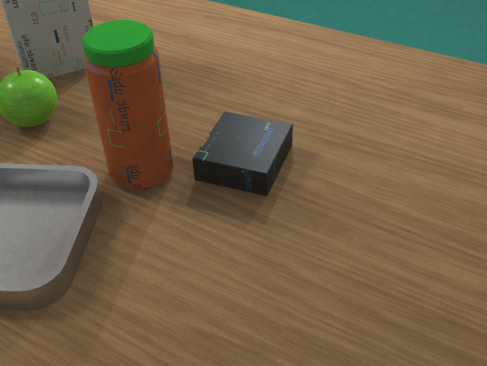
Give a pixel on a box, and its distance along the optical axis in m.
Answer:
(243, 153), 0.554 m

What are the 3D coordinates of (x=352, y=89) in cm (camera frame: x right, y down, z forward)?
(12.6, -10.8, 68.4)

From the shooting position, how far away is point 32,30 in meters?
0.68

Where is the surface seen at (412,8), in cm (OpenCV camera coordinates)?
(74.5, -76.8, 261.7)

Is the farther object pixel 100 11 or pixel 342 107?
pixel 100 11

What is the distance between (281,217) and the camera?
0.53m

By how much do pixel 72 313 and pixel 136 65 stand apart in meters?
0.20

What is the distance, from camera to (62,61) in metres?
0.72

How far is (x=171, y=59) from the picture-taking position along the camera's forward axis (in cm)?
74.9

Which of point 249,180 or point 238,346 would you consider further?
point 249,180

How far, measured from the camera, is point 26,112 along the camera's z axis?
24.08 inches

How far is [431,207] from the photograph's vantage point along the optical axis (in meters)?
0.53

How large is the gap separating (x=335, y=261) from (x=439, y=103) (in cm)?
26.9

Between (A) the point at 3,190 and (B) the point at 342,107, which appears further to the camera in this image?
(B) the point at 342,107

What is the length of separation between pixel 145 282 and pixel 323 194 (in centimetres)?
18.3

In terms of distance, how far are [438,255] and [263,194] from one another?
162 millimetres

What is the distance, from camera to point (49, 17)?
678mm

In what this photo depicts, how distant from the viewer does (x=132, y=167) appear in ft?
1.76
